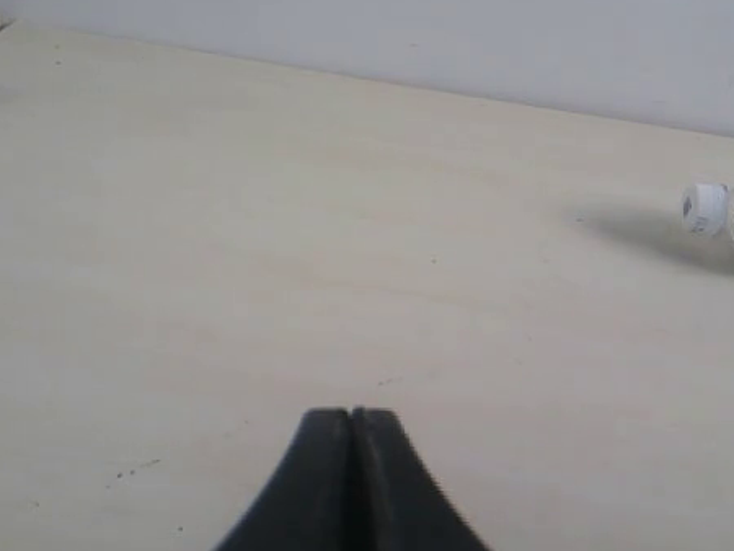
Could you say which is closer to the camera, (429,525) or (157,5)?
(429,525)

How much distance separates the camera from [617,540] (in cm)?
33.0

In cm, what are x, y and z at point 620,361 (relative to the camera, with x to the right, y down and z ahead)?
(13.0, 4.4, 41.7)

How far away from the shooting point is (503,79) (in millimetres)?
663

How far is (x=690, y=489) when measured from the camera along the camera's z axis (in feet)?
1.163

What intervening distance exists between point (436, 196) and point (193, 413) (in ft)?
0.789

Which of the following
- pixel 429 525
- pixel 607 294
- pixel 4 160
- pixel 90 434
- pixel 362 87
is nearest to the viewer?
pixel 429 525

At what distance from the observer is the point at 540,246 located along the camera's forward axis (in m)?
0.493

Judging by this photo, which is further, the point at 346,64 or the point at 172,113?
the point at 346,64

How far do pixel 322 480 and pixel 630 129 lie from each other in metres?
0.608

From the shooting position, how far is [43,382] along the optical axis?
1.184 feet

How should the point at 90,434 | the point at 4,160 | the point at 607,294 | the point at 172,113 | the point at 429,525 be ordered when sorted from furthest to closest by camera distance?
the point at 172,113, the point at 4,160, the point at 607,294, the point at 90,434, the point at 429,525

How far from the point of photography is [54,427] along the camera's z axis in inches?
13.43

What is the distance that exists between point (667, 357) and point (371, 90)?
336 mm

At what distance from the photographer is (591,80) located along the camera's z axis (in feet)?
2.150

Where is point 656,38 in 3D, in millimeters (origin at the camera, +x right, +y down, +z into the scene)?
(225, -185, 629)

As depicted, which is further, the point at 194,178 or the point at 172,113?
the point at 172,113

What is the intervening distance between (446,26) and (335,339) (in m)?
0.340

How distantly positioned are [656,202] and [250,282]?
11.49 inches

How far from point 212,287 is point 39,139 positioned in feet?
0.643

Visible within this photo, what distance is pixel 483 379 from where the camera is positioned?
394mm

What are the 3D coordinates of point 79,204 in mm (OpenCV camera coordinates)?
(-171, -42, 474)

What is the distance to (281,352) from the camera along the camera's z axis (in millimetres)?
393
